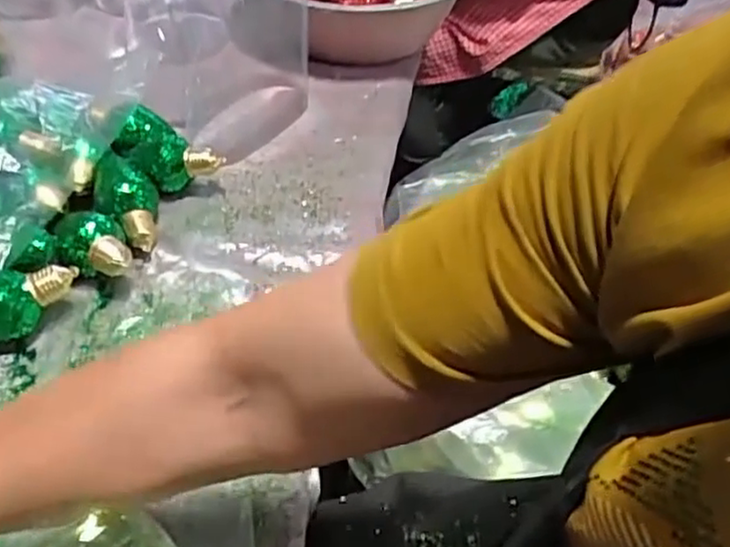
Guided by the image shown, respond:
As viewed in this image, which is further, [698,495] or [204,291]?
[204,291]

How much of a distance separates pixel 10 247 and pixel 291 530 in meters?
0.28

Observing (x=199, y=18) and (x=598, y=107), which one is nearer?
(x=598, y=107)

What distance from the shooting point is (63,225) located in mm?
578

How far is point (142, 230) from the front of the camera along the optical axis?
56.8 cm

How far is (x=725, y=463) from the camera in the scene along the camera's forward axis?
172mm

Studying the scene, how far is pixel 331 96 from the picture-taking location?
74.3 centimetres

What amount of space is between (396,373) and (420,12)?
0.59 m

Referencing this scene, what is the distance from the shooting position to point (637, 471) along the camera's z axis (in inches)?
7.62

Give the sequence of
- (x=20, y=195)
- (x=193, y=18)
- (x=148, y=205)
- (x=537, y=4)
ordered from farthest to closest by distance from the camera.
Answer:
(x=537, y=4) → (x=193, y=18) → (x=148, y=205) → (x=20, y=195)

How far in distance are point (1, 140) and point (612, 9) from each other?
3.199 feet

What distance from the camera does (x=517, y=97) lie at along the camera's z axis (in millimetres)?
1939

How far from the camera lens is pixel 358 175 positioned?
676 millimetres

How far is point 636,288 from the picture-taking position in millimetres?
201

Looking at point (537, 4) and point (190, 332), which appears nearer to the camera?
point (190, 332)

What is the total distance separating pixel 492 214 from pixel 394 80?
58.2 centimetres

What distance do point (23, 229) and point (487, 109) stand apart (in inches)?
63.65

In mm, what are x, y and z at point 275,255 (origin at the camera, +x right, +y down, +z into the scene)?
(-78, -17, 592)

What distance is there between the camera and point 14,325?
0.50 m

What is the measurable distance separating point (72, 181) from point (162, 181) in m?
0.08

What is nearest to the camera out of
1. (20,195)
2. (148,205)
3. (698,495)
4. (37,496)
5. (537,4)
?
(698,495)

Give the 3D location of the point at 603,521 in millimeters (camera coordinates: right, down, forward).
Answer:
(64, 67, 193)

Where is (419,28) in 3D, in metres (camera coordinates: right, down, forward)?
(0.061, -0.278, 0.772)
